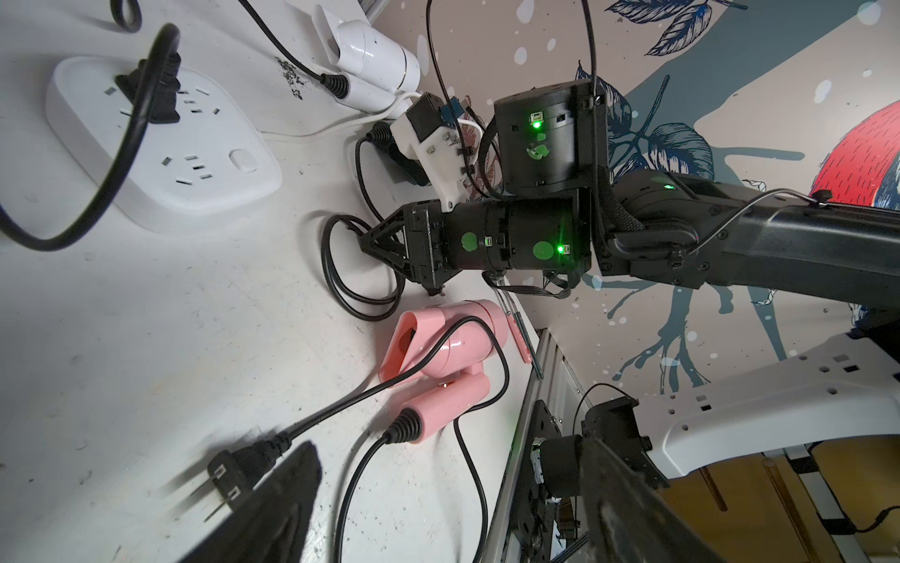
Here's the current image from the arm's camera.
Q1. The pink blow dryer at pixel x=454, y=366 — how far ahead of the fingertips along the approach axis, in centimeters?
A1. 17.3 centimeters ahead.

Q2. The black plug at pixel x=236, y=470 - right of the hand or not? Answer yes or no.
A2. no

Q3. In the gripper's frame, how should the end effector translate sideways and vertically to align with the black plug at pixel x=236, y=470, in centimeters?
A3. Aligning the claw with the black plug at pixel x=236, y=470 in the gripper's frame takes 10.9 centimeters left and 6.9 centimeters down.

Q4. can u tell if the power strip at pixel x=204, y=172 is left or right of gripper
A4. Should be left.

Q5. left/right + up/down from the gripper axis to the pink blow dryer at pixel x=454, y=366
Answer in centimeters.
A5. Move the gripper 0.7 centimeters right and 12.3 centimeters down.

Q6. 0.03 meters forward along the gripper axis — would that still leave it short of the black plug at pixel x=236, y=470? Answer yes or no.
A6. yes

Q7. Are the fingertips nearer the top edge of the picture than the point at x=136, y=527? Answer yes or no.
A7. Yes.

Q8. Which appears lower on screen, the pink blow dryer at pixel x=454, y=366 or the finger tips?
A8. The finger tips are lower in the image.

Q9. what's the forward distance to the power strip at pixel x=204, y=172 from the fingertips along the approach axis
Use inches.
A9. 5.6 inches.

